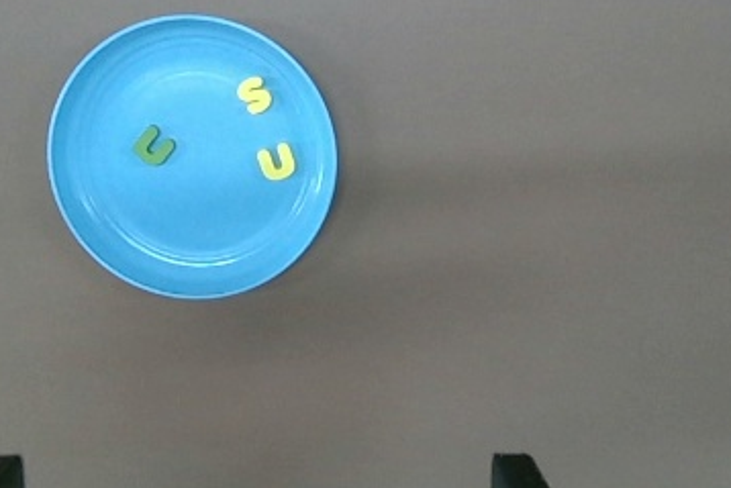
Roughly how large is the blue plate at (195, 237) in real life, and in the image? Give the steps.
Real size ≈ 19.8 cm
Opposite edges: (47, 157), (337, 157)
Apparent size = 337 - 47 = 290 px
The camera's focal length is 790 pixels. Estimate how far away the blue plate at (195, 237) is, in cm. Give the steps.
Depth = focal length * real size / apparent size = 790 * 19.8 / 290 = 53.9 cm
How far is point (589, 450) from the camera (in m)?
0.61
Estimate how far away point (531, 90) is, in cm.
55.1
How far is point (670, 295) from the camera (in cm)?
58.0
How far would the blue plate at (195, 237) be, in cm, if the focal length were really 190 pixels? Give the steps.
Depth = focal length * real size / apparent size = 190 * 19.8 / 290 = 13.0 cm
